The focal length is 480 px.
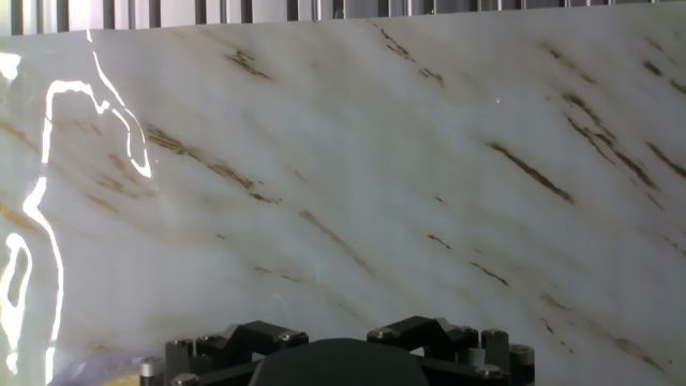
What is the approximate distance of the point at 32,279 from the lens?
1.382 feet

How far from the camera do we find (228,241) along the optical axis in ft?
1.389

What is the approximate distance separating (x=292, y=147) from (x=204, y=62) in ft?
0.347

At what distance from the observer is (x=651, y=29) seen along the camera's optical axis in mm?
429

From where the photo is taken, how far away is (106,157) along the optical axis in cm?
42.2

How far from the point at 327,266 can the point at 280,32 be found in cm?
20.9

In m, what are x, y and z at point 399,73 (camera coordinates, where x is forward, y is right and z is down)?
(0.425, 0.046, -0.101)

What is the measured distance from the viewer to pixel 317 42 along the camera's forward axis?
1.392ft

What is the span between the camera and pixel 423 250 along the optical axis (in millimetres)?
426

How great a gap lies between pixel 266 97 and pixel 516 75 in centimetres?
22.0

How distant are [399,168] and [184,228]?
195 mm

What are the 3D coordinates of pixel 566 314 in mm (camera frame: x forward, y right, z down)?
(428, 193, 111)

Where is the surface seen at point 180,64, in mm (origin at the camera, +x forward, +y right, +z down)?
(423, -144, -108)

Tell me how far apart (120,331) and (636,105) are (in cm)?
49.2

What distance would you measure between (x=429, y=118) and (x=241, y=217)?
0.186 meters

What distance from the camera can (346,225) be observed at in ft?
1.395

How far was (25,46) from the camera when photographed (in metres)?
0.420

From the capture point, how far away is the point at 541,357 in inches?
16.82
